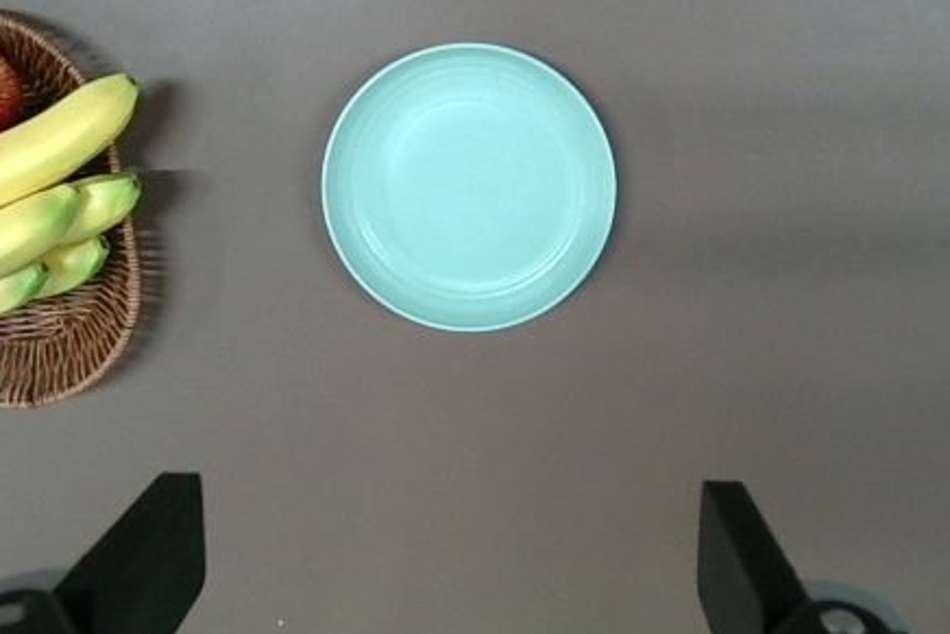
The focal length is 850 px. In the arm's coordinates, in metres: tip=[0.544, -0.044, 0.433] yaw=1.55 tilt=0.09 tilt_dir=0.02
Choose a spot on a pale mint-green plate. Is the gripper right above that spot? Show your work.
Pale mint-green plate: pixel (469, 184)
Going straight down, the gripper lands at: (488, 188)
Offset right in the picture ≈ -0.013 m
Offset up in the picture ≈ 0.004 m
Picture right, in the arm's axes = (cos(yaw), sin(yaw)) = (cos(1.55), sin(1.55)) = (0.021, 1.000)
Picture up, in the arm's axes = (-sin(yaw), cos(yaw)) = (-1.000, 0.021)
Move = offset right × picture right + offset up × picture up = -0.013 × (0.021, 1.000) + 0.004 × (-1.000, 0.021) = (-0.004, -0.013) m
Target = tip + move = (0.544, -0.044) + (-0.004, -0.013) = (0.540, -0.057) m
Length of the move = √((-0.004)² + (-0.013)²) = 0.014 m
Lined up (within 0.02 m)? 0.014 < 0.02, so yes
